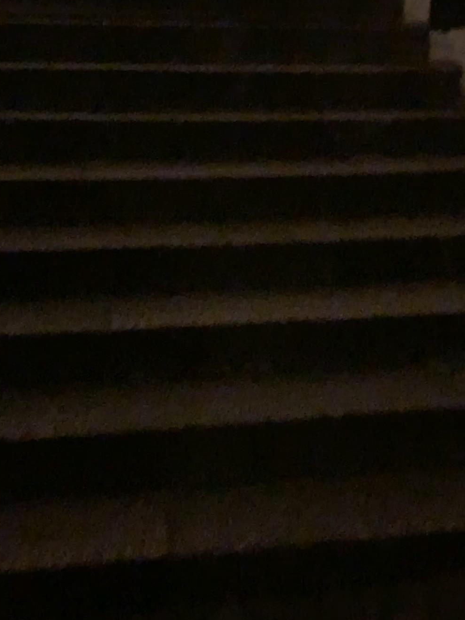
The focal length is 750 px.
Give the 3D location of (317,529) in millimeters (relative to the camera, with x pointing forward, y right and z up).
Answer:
(1783, 204, -531)

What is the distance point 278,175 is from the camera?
269 centimetres

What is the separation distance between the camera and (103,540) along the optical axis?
5.59 feet

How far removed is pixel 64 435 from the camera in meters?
1.86

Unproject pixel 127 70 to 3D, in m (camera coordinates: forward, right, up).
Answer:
(3.23, -0.45, 1.03)

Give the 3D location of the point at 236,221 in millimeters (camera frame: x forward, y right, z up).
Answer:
(2472, 13, 293)

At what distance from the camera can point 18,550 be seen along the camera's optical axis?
5.42 feet

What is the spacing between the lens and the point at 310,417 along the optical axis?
1957 mm

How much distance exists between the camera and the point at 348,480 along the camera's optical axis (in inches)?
76.4

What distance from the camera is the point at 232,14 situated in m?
3.41

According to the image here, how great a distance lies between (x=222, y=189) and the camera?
2607 millimetres

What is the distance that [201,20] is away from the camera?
3.37 m
